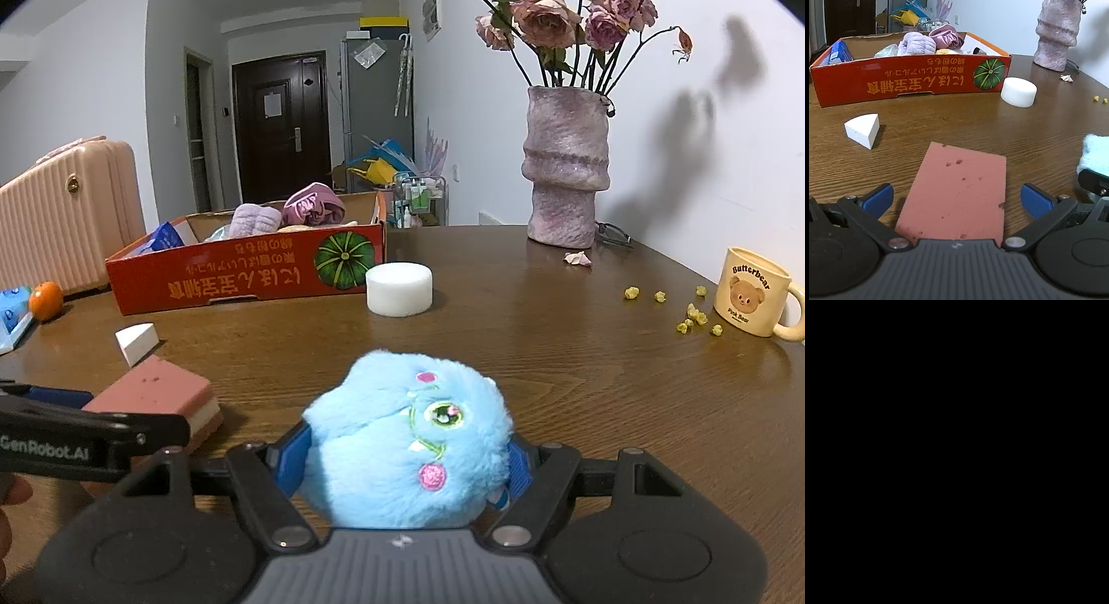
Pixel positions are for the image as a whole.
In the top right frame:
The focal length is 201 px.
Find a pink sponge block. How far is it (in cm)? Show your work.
Position in the image: (961, 192)
Edge pixels: (909, 191), (1005, 196)
Apparent span = √((1005 - 909)² + (196 - 191)²) = 96 px
Physical span ≈ 7.0 cm
Depth = focal length × physical span / apparent span = 201 × 7.0 / 96 = 14.7 cm
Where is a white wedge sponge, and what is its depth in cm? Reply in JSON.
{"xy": [864, 128], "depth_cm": 20.4}
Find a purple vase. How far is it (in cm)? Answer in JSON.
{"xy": [1057, 35], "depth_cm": 46.2}
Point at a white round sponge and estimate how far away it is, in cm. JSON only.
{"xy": [1018, 92], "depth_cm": 30.7}
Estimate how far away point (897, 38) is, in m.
0.432
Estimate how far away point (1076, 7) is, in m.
0.400
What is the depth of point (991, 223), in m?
0.124
